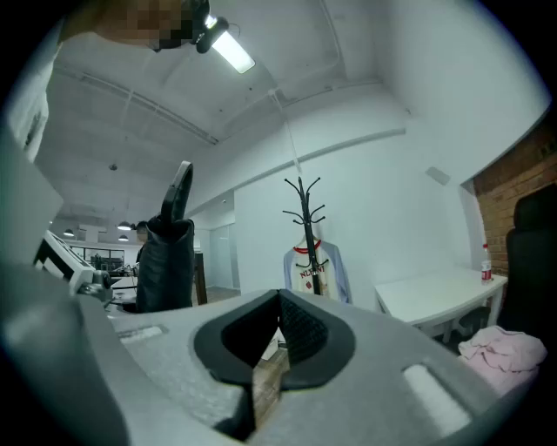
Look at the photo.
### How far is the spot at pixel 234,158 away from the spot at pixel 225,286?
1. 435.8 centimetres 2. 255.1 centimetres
1

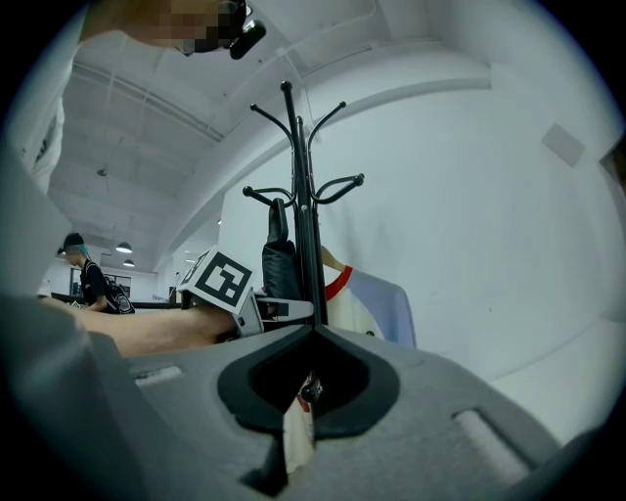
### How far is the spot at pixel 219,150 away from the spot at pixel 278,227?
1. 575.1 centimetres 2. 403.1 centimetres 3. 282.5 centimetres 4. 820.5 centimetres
3

